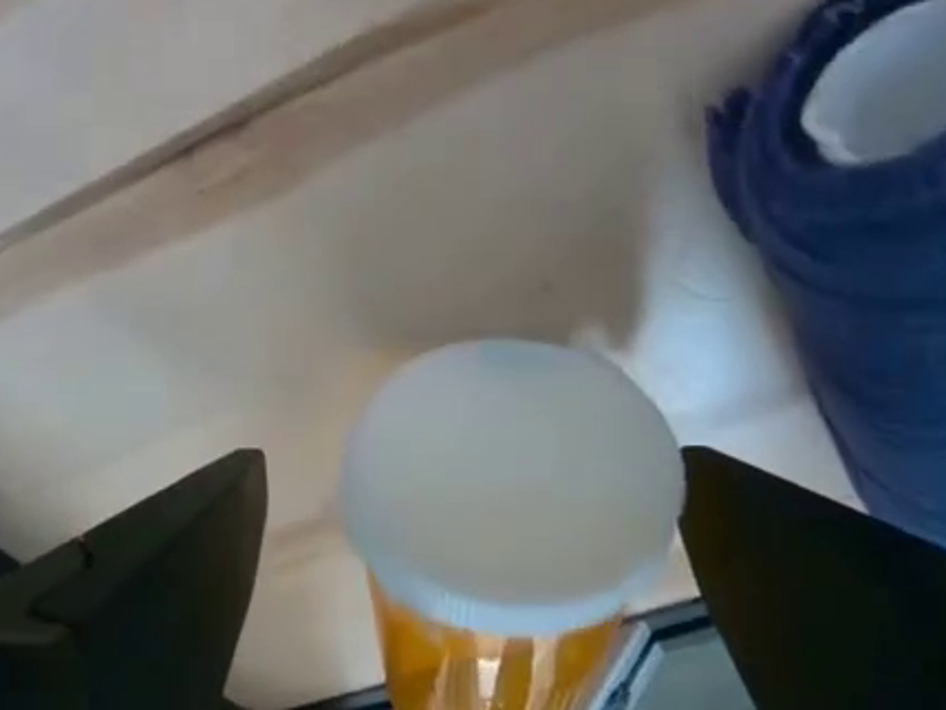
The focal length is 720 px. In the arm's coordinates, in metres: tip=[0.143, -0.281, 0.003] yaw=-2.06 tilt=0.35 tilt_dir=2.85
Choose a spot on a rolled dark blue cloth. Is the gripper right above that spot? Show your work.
Rolled dark blue cloth: pixel (940, 261)
Where the gripper would land: (480, 479)
Offset right in the image ≈ 0.049 m
Offset up in the image ≈ 0.043 m
Image right, in the arm's axes = (cos(yaw), sin(yaw)) = (cos(-2.06), sin(-2.06)) = (-0.470, -0.883)
Image up, in the arm's axes = (-sin(yaw), cos(yaw)) = (0.883, -0.470)
Move = offset right × image right + offset up × image up = 0.049 × (-0.470, -0.883) + 0.043 × (0.883, -0.470) = (0.015, -0.063) m
Target = tip + move = (0.143, -0.281) + (0.015, -0.063) = (0.158, -0.344) m
Length of the move = √(0.015² + (-0.063)²) = 0.065 m
Lined up (within 0.02 m)? 0.065 ≥ 0.02, so no
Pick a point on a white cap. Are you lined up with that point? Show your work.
White cap: pixel (512, 530)
Where the gripper would land: (480, 479)
Offset right in the image ≈ 0.001 m
Offset up in the image ≈ 0.009 m (as if seen from straight overhead; perspective puts the point's pixel below the landing spot)
Image right, in the arm's axes = (cos(yaw), sin(yaw)) = (cos(-2.06), sin(-2.06)) = (-0.470, -0.883)
Image up, in the arm's axes = (-sin(yaw), cos(yaw)) = (0.883, -0.470)
Move = offset right × image right + offset up × image up = 0.001 × (-0.470, -0.883) + 0.009 × (0.883, -0.470) = (0.007, -0.005) m
Target = tip + move = (0.143, -0.281) + (0.007, -0.005) = (0.150, -0.286) m
Length of the move = √(0.007² + (-0.005)²) = 0.009 m
Lined up (within 0.02 m)? 0.009 < 0.02, so yes
